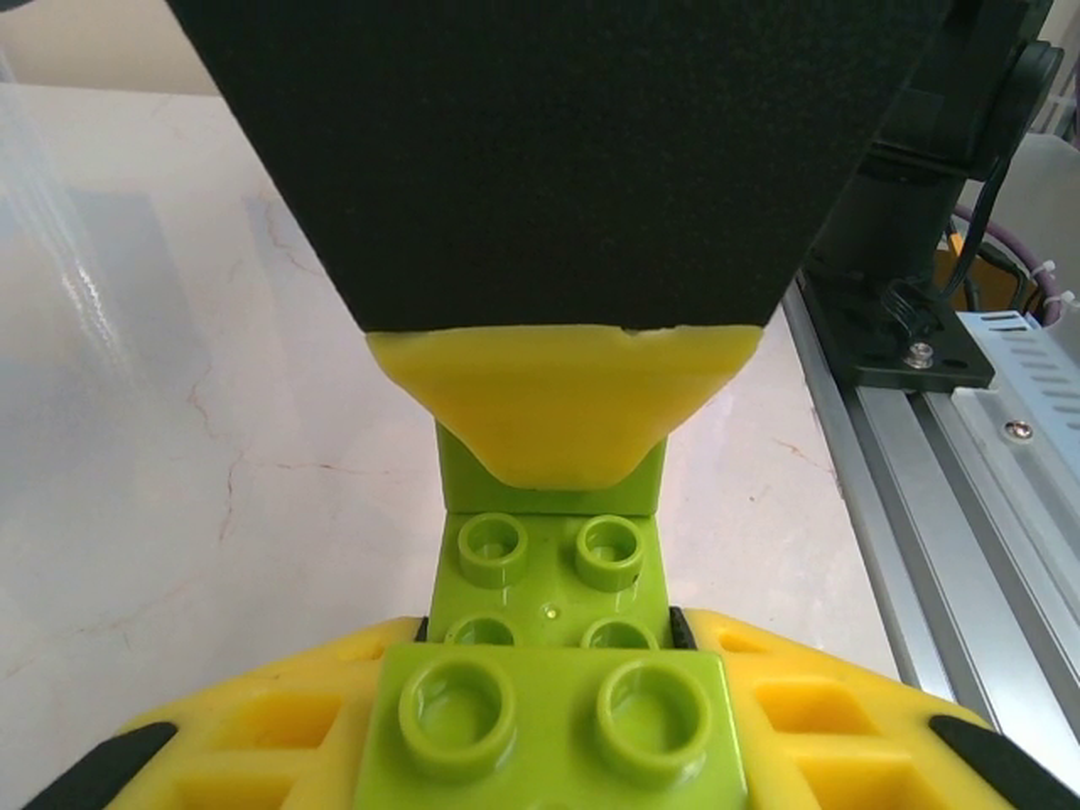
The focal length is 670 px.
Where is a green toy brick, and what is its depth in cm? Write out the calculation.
Pixel: (478, 726)
Opposite edges: (368, 726), (733, 726)
Span in pixels = 733 − 368 = 365 px
Actual span ≈ 3.1 cm
Distance = focal length × actual span / span in pixels = 670 × 3.1 / 365 = 5.7 cm
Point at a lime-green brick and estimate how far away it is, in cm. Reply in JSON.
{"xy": [475, 490], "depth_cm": 9.7}
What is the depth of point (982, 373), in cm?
29.8
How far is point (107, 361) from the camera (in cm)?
29.7
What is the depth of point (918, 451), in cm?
27.0
